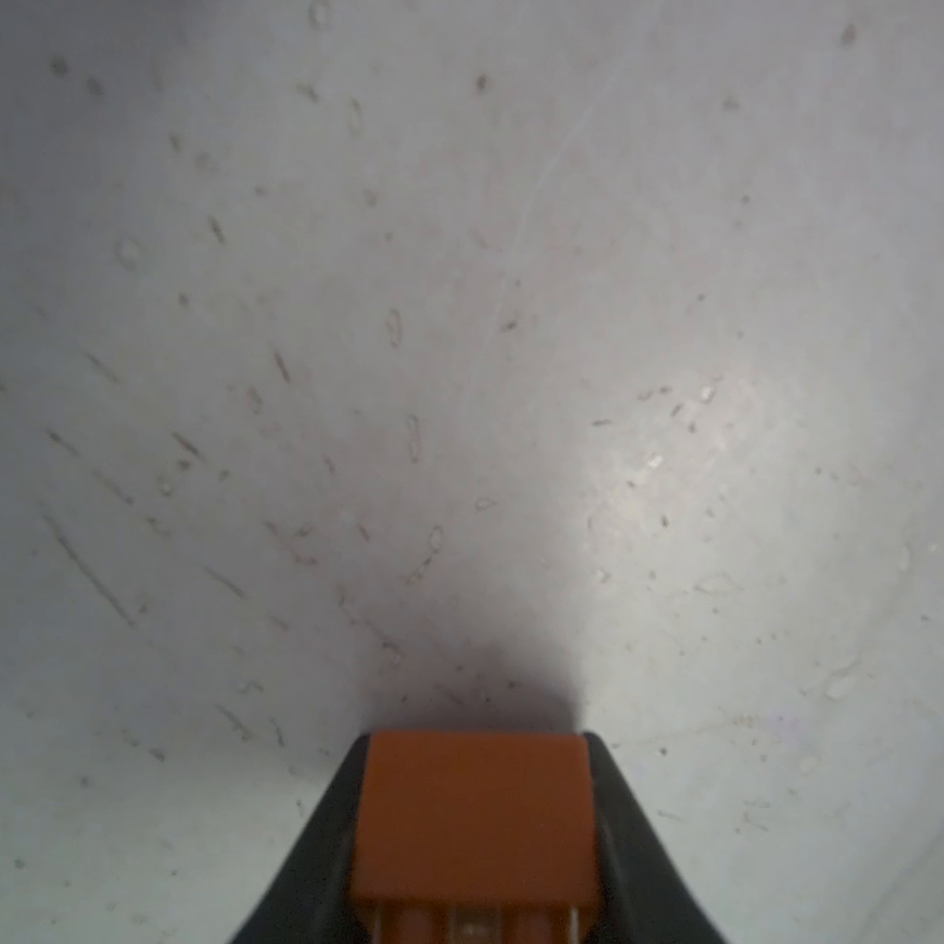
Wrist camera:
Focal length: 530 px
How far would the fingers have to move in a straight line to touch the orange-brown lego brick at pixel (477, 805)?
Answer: The gap is 0.024 meters.
